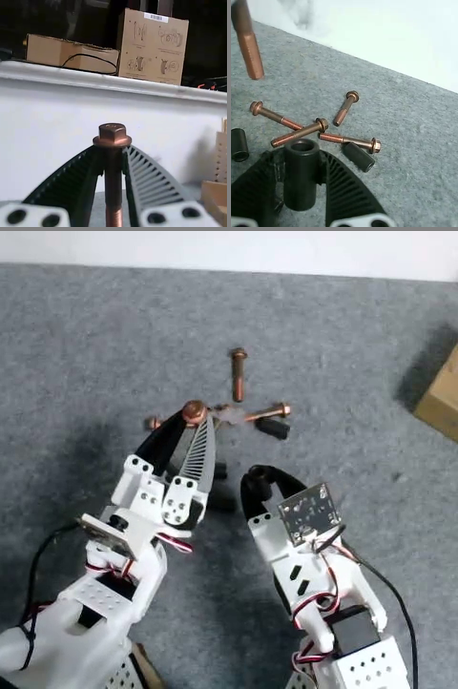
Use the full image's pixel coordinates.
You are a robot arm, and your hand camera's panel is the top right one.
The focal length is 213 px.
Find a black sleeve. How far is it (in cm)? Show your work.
Location: (301, 177)
Edge pixels: (302, 138), (303, 210)
Size in the image = sqrt((303 - 302)**2 + (210 - 138)**2) = 72 px
Actual size ~ 4.1 cm
Distance from the camera = focal length * actual size / size in the image = 213 * 4.1 / 72 = 12.1 cm
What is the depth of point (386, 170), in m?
0.243
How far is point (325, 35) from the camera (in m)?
0.460
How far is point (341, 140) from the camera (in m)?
0.261
